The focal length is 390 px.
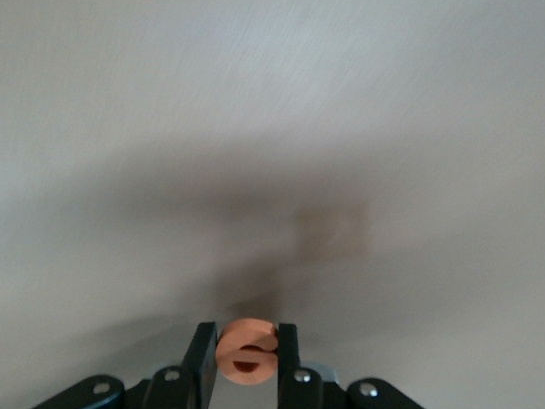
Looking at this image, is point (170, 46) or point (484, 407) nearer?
point (170, 46)

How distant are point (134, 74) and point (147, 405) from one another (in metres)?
0.116

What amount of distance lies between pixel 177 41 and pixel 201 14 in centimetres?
1.4

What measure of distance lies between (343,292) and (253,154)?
0.232ft

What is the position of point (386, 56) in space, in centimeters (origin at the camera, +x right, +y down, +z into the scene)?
(4.4, -5.7, 14.9)

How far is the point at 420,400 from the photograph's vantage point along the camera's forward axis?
178mm

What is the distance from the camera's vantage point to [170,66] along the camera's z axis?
0.491 feet

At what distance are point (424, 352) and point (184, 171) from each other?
13.3 centimetres

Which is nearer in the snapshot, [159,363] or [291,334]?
[291,334]

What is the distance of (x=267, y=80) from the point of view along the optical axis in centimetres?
15.1

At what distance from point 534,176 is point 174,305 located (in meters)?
0.161

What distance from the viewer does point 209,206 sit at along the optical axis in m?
0.160

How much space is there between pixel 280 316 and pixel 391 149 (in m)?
0.085

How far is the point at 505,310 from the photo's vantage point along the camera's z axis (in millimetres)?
170

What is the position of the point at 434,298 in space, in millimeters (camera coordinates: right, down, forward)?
(71, 41, 169)

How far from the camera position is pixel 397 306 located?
16.9 centimetres

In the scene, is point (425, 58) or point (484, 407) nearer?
point (425, 58)

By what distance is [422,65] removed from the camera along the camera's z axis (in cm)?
15.0

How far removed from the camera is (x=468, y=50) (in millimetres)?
149

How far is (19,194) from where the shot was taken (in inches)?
6.25

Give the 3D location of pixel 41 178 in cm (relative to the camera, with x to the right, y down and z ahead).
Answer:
(-9.4, -1.1, 15.8)
